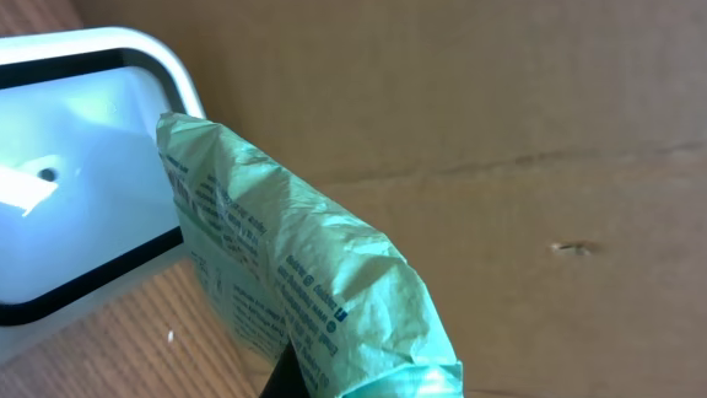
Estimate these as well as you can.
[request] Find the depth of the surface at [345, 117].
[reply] Around 7.7in.
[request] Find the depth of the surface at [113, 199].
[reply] Around 5.3in.
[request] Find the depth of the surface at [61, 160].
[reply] Around 4.9in.
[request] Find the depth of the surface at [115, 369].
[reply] Around 8.1in.
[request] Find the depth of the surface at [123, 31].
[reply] Around 5.2in.
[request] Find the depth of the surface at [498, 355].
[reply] Around 8.8in.
